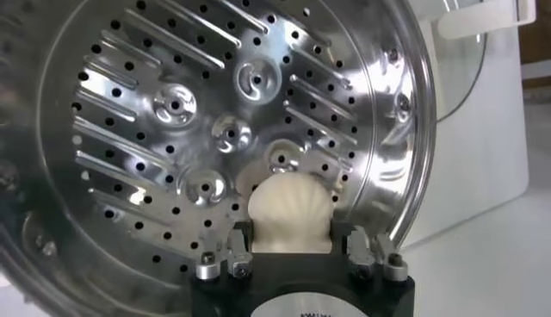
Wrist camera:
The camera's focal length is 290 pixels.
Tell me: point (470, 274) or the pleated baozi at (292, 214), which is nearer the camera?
The pleated baozi at (292, 214), it seems.
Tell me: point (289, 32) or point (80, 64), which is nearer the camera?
Point (80, 64), it seems.
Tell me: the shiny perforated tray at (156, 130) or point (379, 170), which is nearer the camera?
The shiny perforated tray at (156, 130), it seems.
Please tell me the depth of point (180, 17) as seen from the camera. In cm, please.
It's about 22.3 centimeters away.
